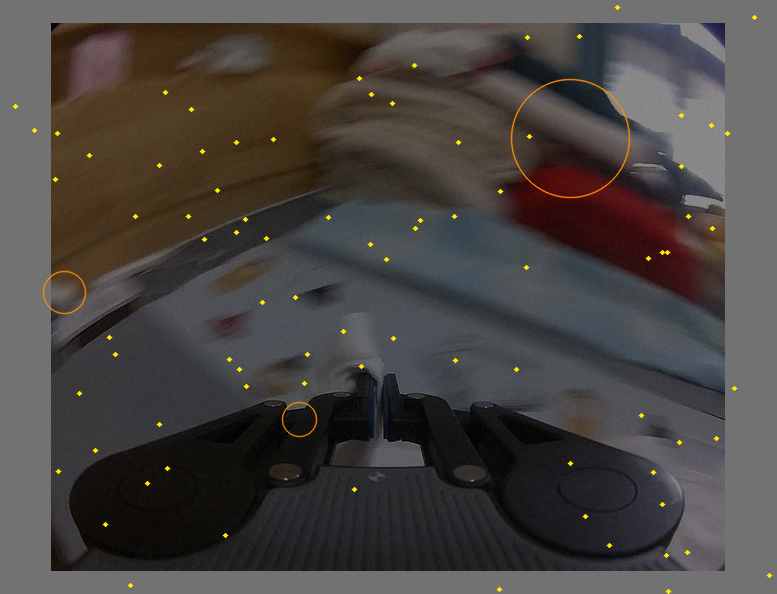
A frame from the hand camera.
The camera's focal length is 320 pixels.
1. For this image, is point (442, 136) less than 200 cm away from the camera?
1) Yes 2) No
1) Yes
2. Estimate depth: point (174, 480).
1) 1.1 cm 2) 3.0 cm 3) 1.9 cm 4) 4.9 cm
4) 4.9 cm
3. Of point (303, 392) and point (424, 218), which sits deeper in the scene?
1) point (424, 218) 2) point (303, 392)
1) point (424, 218)
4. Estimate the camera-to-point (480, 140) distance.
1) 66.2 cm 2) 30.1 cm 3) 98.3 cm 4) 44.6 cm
1) 66.2 cm
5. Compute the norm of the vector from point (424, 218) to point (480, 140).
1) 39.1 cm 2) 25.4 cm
2) 25.4 cm
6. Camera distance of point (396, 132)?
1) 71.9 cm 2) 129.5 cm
1) 71.9 cm
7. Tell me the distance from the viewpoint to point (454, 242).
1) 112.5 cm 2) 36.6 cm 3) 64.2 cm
3) 64.2 cm
